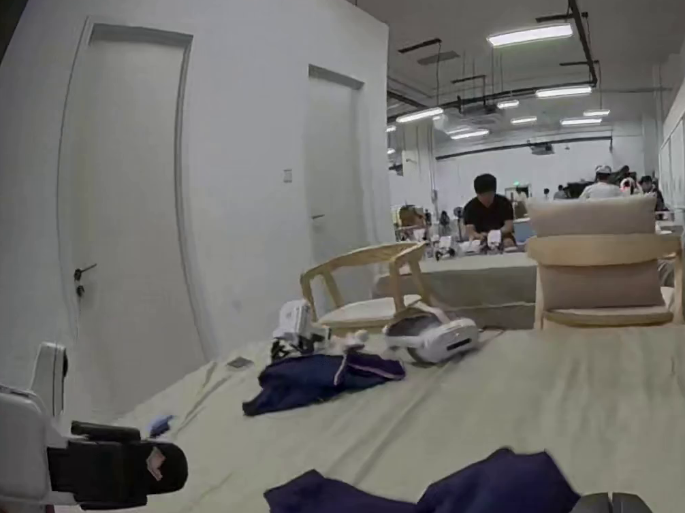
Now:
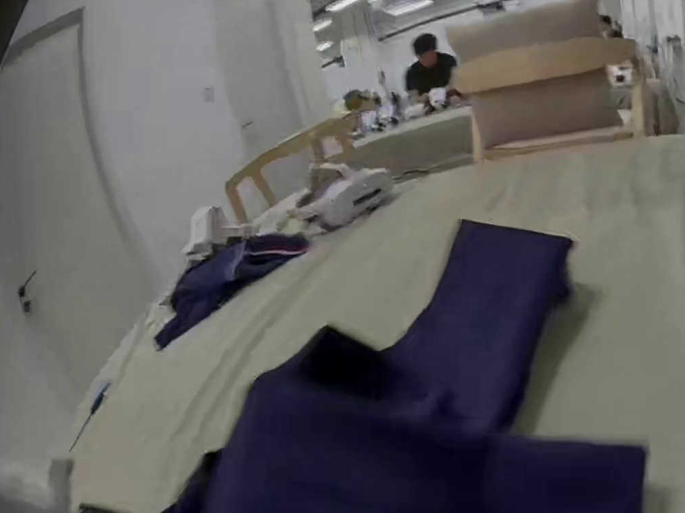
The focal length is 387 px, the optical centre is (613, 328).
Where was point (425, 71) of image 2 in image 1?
[483, 210]
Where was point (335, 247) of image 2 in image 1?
[435, 385]
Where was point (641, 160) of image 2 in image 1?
[684, 350]
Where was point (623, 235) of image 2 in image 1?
[675, 421]
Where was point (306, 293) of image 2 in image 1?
[419, 421]
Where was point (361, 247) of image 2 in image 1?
[463, 392]
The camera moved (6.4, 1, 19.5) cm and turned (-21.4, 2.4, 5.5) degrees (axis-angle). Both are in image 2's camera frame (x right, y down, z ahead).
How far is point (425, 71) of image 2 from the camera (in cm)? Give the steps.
In image 1: (483, 210)
Lens distortion: too large to triangulate
Estimated depth ≈ 245.3 cm
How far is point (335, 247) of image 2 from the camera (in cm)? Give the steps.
In image 1: (435, 385)
Lens distortion: too large to triangulate
Estimated depth ≈ 52.7 cm
